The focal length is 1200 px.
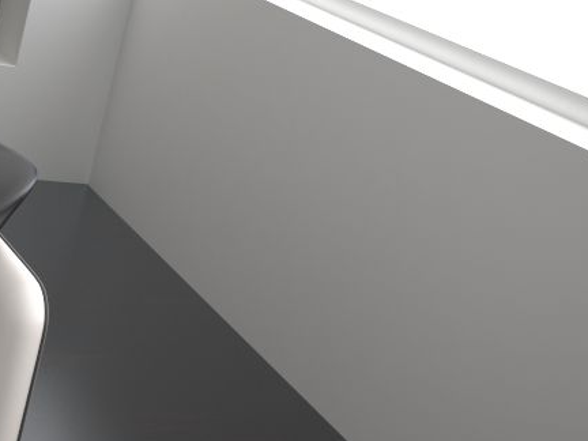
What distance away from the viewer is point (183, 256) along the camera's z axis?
3594mm

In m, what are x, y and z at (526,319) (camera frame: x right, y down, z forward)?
(0.46, 0.19, 2.44)

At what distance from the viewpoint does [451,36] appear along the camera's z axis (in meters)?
3.07

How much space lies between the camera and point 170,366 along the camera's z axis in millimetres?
2999

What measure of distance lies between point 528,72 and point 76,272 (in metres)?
1.41

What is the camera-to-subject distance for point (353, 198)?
9.59ft

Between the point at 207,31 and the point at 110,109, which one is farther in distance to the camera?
the point at 110,109

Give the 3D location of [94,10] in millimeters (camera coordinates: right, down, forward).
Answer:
(-670, -704, 3952)

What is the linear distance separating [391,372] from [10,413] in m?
1.36

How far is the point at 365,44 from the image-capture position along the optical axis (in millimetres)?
2951

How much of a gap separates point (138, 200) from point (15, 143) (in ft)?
1.62

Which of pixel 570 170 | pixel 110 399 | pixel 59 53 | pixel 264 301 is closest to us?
pixel 570 170

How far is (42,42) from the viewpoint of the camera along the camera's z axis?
390 cm

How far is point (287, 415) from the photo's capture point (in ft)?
9.61

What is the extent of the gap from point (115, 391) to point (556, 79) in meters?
1.24

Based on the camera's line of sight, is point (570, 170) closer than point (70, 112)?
Yes

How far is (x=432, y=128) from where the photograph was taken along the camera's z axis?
2698mm

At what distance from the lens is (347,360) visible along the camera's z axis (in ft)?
9.54

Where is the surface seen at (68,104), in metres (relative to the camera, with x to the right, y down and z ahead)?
(-0.77, -0.39, 4.04)

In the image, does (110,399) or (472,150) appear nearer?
(472,150)

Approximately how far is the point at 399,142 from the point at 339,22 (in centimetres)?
59

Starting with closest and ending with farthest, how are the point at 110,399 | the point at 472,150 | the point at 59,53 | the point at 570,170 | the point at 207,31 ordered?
1. the point at 570,170
2. the point at 472,150
3. the point at 110,399
4. the point at 207,31
5. the point at 59,53

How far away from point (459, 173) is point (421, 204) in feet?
0.45
